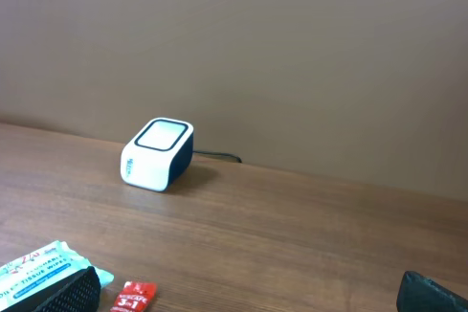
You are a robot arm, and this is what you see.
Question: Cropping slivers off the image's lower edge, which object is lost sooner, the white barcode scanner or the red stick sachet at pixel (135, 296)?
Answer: The red stick sachet.

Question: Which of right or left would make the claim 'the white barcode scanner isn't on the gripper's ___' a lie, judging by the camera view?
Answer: Left.

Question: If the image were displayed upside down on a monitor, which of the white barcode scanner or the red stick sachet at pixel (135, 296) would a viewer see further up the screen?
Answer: The red stick sachet.

